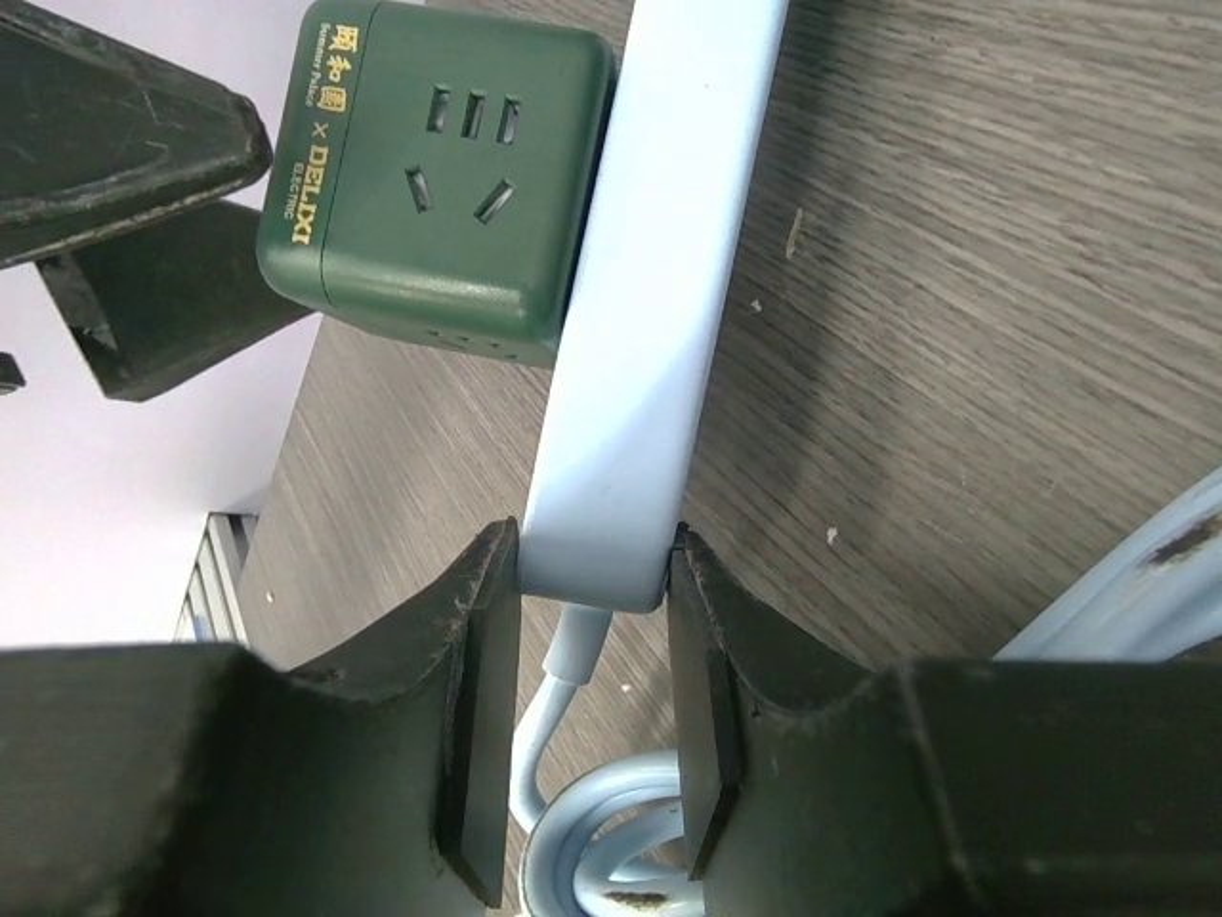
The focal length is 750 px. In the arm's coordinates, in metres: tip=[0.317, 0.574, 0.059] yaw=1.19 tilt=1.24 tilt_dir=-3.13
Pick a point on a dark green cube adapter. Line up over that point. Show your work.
Dark green cube adapter: at (430, 186)
Going straight down, the gripper lands at: (599, 547)
Gap right in the picture: about 0.004 m
Gap up in the picture: about 0.060 m
Picture right, in the arm's axes = (cos(yaw), sin(yaw)) = (cos(1.19), sin(1.19)) = (0.372, 0.928)
Picture up, in the arm's axes = (-sin(yaw), cos(yaw)) = (-0.928, 0.372)
Move = gap right * picture right + gap up * picture up = 0.004 * (0.372, 0.928) + 0.060 * (-0.928, 0.372) = (-0.054, 0.026) m
Goal = tip + move = (0.317, 0.574) + (-0.054, 0.026) = (0.263, 0.600) m
Length of the move = sqrt((-0.054)^2 + 0.026^2) = 0.060 m
Lined up before the move (within 0.02 m)? 0.060 >= 0.02, so no
